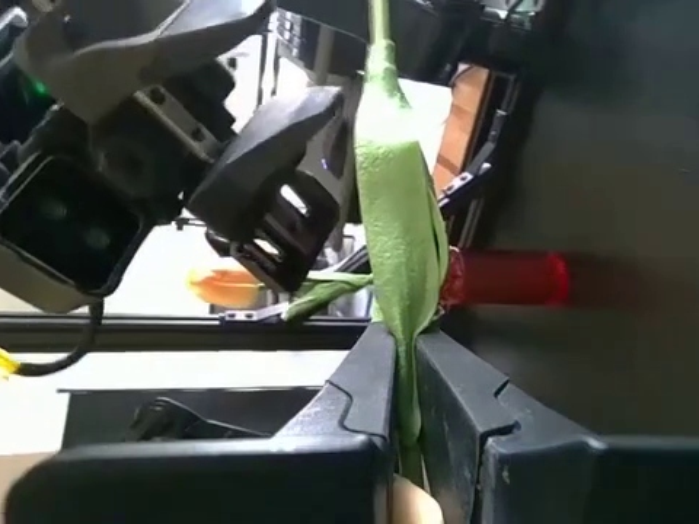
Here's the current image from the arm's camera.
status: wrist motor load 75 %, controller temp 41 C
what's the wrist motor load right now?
The wrist motor load is 75 %.

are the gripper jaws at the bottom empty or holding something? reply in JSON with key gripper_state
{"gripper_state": "holding something"}

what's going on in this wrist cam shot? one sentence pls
A black gripper is holding a green plant stem with leaves, with another robot arm, an orange tulip-like flower and a red translucent object in the background.

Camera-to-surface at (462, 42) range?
45 centimetres.

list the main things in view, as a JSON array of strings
["black gripper jaws", "green stem with leaves", "second robot arm", "orange tulip-like flower", "red translucent cylindrical object", "dark surface"]

